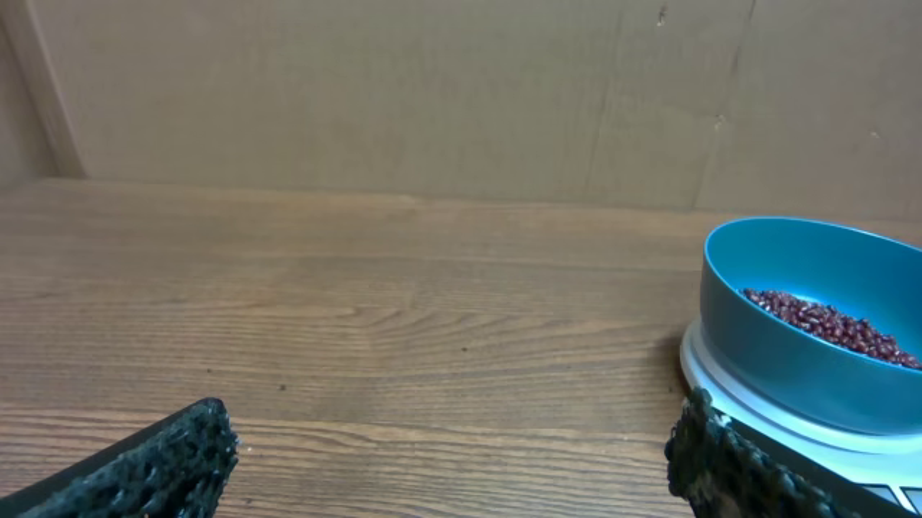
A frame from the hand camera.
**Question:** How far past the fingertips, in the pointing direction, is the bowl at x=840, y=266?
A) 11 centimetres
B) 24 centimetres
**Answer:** B)

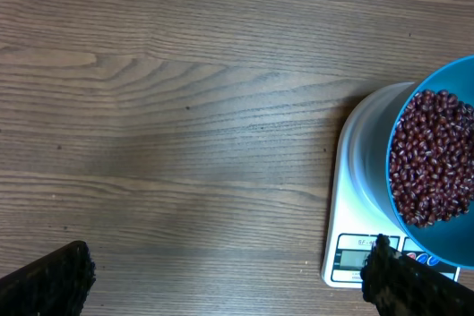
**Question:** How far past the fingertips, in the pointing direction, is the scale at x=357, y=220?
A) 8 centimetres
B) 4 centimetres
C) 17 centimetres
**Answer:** C)

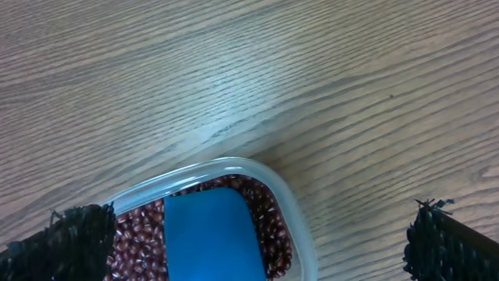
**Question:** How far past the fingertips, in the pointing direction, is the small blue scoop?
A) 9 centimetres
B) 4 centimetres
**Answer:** B)

